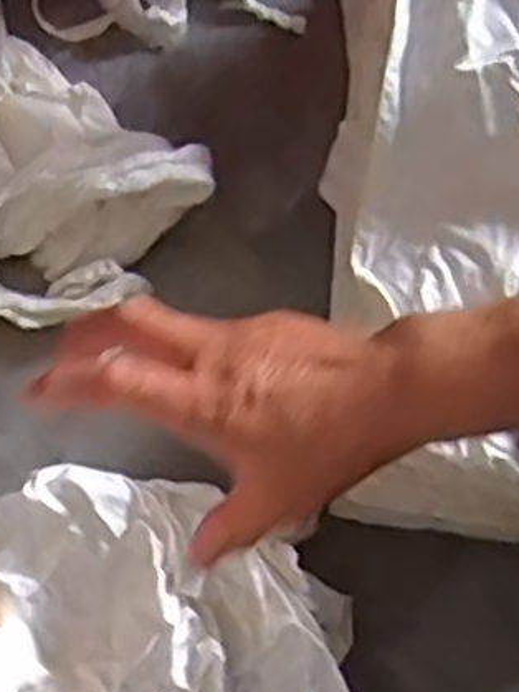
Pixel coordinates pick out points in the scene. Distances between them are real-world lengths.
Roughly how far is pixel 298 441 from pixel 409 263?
201 millimetres

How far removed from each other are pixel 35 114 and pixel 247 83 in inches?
5.99

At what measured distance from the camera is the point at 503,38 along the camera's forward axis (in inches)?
22.87

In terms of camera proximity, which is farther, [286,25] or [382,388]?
[286,25]

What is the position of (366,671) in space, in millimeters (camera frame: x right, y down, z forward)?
(65, 198, 616)

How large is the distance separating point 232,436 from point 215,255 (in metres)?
0.303

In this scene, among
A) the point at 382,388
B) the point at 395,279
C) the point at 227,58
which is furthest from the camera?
the point at 227,58

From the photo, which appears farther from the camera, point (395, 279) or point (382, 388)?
point (395, 279)

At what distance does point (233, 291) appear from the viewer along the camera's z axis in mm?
708

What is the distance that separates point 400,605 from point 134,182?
31.0 centimetres

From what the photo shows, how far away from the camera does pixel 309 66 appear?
73.6 centimetres

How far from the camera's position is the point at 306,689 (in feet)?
1.897

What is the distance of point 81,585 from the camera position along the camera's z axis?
613mm

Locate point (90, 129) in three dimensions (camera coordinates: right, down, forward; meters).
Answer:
(-0.111, -0.142, 0.679)

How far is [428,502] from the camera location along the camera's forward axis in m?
0.589

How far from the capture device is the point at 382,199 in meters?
0.604

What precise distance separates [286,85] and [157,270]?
6.30 inches

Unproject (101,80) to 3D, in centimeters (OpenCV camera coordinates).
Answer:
(-11.2, -18.8, 73.3)

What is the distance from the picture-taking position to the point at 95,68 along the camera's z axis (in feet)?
2.401

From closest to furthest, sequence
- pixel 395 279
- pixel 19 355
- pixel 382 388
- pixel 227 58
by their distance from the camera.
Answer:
pixel 382 388, pixel 395 279, pixel 19 355, pixel 227 58

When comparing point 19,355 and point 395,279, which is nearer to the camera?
point 395,279

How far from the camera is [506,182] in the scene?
1.861 ft

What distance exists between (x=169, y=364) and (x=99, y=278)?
25.4 cm
